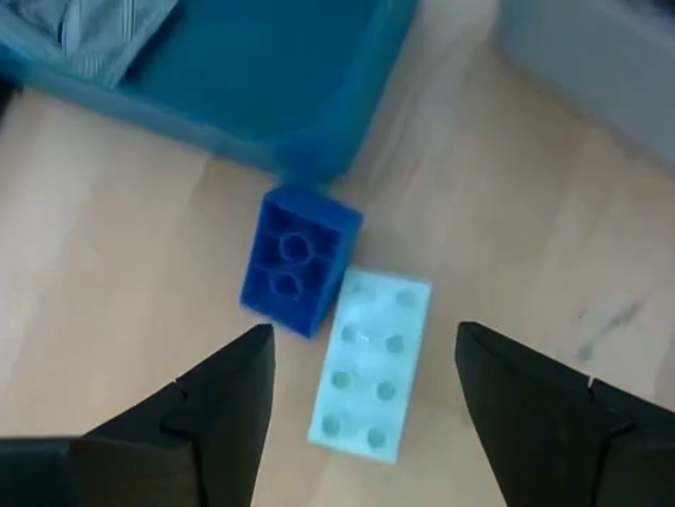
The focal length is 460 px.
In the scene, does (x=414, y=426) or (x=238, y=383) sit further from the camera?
(x=414, y=426)

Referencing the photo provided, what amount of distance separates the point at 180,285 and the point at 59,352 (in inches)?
2.45

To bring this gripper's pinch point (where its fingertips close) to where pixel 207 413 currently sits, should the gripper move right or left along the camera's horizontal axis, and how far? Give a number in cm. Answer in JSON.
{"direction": "left", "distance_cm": 2.4}

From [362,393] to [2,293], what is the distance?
17.0 centimetres

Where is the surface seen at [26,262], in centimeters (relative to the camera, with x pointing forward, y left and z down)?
(20.1, 14.3, 0.4)

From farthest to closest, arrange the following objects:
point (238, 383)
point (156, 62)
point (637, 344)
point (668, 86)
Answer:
point (156, 62)
point (637, 344)
point (668, 86)
point (238, 383)

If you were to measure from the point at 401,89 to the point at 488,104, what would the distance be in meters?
0.035

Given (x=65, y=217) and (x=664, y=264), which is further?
(x=65, y=217)

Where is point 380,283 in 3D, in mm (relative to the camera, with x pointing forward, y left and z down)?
(167, -15, 11)

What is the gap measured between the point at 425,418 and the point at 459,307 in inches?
1.68

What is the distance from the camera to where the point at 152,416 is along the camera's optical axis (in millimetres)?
62

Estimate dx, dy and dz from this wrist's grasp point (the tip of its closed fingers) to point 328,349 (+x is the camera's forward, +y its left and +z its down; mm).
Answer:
(56, 9, 15)

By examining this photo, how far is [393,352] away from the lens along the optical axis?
0.529ft

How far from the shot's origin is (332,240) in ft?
0.521

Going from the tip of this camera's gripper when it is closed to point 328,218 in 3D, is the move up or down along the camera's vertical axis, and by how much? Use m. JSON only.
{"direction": "up", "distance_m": 0.032}

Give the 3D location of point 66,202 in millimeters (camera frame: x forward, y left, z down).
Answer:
(204, 125, -24)

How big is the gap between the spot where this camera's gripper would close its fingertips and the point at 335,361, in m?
0.058

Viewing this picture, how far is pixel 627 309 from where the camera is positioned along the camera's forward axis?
6.47 inches

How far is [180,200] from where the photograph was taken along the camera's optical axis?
19.6cm

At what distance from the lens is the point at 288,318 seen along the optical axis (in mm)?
168

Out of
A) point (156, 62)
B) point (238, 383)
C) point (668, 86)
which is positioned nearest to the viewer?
point (238, 383)

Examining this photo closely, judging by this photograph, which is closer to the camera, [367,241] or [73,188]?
[367,241]

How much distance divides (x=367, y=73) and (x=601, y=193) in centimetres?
10.0

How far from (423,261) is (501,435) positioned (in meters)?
0.097

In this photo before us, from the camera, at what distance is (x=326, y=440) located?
0.530 ft

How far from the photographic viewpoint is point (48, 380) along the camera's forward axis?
0.190 m

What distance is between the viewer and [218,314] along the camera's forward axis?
0.185 m
